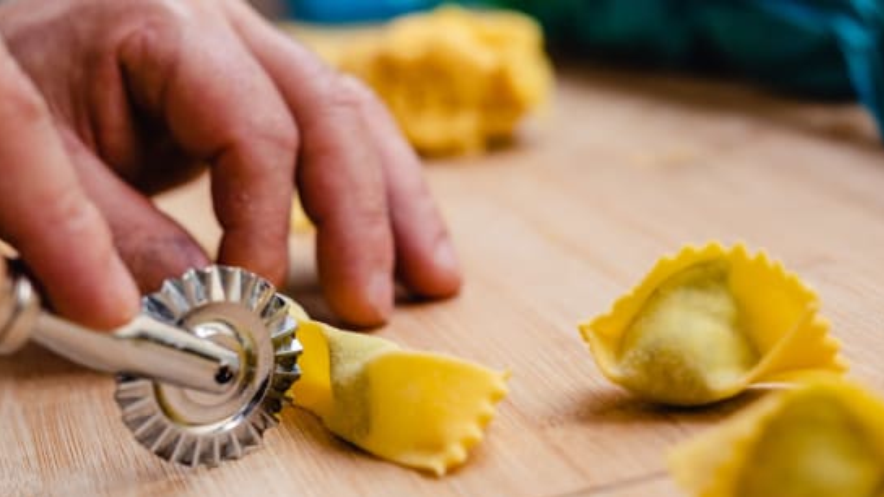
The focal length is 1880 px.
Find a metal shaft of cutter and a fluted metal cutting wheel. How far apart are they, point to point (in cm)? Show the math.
Metal shaft of cutter: pixel (143, 351), depth ≈ 31.8 cm
Fluted metal cutting wheel: pixel (247, 390), depth ≈ 34.1 cm
Offset across the image ≈ 1.7 cm
Depth offset = 34.1 - 31.8 = 2.3 cm
Total distance = √(offset across the image² + depth offset²) = √(1.7² + 2.3²) = 2.9 cm
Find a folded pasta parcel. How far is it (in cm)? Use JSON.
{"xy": [710, 328], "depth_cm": 35.1}
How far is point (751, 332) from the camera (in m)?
0.353
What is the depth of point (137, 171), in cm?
43.6
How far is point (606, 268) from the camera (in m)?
0.445
